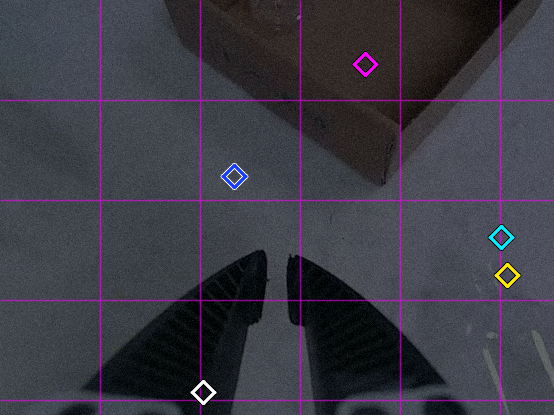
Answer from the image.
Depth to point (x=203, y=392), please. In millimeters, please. 87 millimetres
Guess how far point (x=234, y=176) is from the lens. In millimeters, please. 279 millimetres
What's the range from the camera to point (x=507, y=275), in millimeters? 240 millimetres
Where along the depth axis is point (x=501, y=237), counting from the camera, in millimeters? 251 millimetres
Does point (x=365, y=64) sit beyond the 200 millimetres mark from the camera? Yep
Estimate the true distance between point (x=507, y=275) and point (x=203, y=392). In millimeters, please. 208 millimetres
